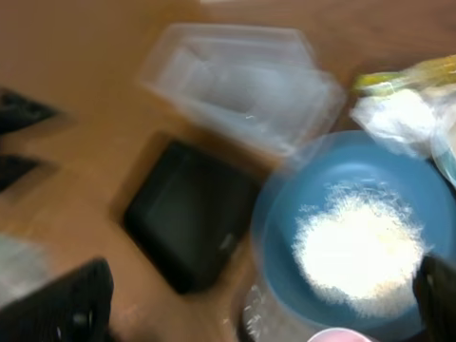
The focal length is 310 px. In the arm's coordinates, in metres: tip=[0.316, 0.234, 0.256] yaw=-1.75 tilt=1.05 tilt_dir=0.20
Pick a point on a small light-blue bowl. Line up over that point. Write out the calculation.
Small light-blue bowl: at (351, 160)
Spot straight below the gripper: (409, 322)
Offset right in the picture ≈ -0.025 m
Offset up in the picture ≈ 0.172 m
Picture right, in the arm's axes = (cos(yaw), sin(yaw)) = (cos(-1.75), sin(-1.75)) = (-0.178, -0.984)
Picture up, in the arm's axes = (-sin(yaw), cos(yaw)) = (0.984, -0.178)
Move = offset right * picture right + offset up * picture up = -0.025 * (-0.178, -0.984) + 0.172 * (0.984, -0.178) = (0.174, -0.006) m
New position = tip + move = (0.316, 0.234) + (0.174, -0.006) = (0.490, 0.228) m
Distance to move = sqrt(0.174^2 + (-0.006)^2) = 0.174 m
Lined up before moving (within 0.02 m)? 0.174 >= 0.02, so no
